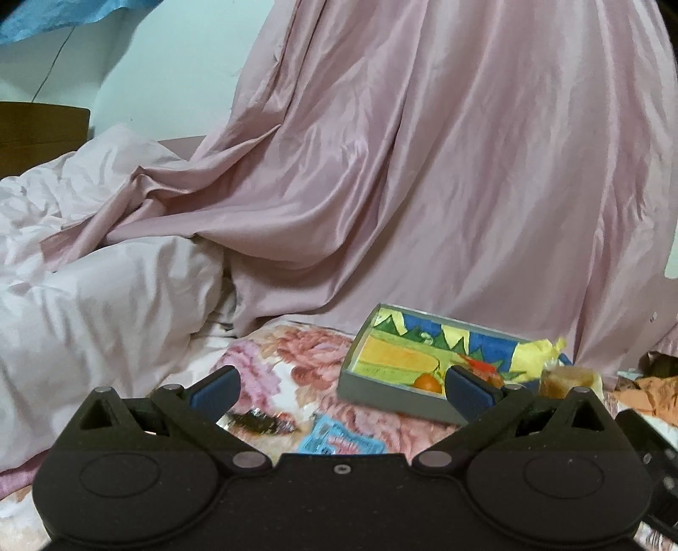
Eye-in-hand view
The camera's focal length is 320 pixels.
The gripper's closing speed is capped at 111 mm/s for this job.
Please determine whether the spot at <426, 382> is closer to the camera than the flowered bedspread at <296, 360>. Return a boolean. true
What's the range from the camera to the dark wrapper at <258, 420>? roughly 34.2 cm
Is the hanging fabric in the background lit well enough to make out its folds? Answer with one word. Yes
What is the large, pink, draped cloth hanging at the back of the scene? A curtain
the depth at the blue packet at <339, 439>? roughly 33.6 cm
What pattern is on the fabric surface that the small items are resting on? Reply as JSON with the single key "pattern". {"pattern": "floral"}
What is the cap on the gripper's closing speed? The gripper's closing speed is capped at 111 mm/s.
